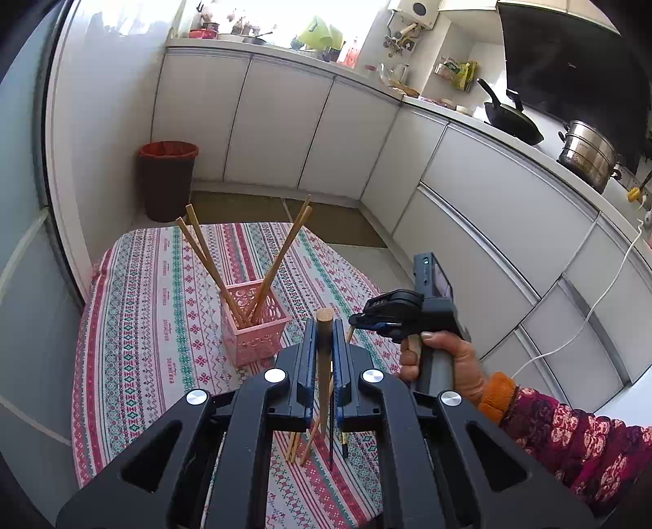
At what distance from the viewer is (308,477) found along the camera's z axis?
0.24 metres

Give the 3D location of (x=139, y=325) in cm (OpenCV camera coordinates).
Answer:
(-29.9, 9.5, 31.3)

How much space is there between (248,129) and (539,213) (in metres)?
1.22

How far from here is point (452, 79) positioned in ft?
3.86

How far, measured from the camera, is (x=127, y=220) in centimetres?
75.8

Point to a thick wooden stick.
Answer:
[325, 358]

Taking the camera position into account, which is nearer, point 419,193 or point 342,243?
point 419,193

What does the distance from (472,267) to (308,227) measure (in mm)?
772

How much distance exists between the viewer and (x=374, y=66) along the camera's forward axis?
134.5 cm

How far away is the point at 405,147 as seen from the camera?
1125 mm

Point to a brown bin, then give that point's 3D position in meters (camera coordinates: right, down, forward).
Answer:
(166, 179), at (-0.619, -0.335, 0.791)

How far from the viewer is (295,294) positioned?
49.2 centimetres

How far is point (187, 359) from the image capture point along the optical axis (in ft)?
1.02

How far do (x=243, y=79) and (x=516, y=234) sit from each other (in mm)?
1232

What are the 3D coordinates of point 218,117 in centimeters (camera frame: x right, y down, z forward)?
(-48.9, -67.4, 91.9)

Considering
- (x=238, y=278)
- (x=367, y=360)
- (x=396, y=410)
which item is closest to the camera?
(x=396, y=410)

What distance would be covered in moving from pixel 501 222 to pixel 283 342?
77.9 cm

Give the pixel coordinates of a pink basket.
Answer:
(256, 330)

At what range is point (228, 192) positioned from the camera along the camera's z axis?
3.995 feet

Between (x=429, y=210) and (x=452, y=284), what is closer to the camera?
(x=452, y=284)
